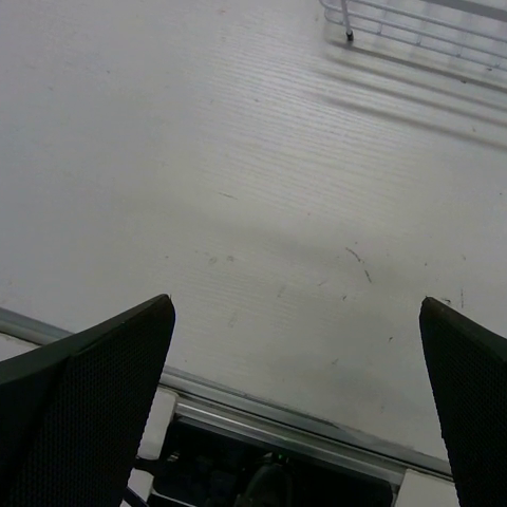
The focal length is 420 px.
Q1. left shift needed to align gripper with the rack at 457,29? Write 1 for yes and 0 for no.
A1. 0

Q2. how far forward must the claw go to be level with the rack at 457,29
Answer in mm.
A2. 261 mm

